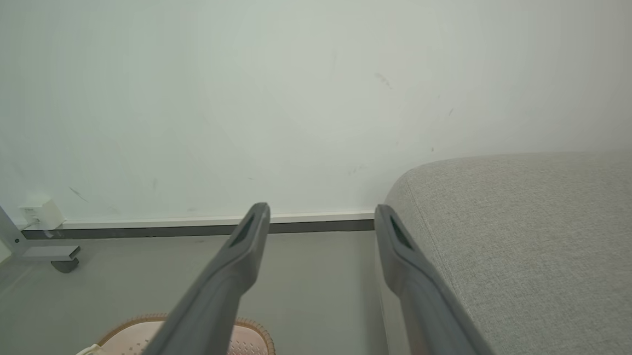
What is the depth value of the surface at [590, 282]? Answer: The depth is 190mm.
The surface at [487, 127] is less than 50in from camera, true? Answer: Yes
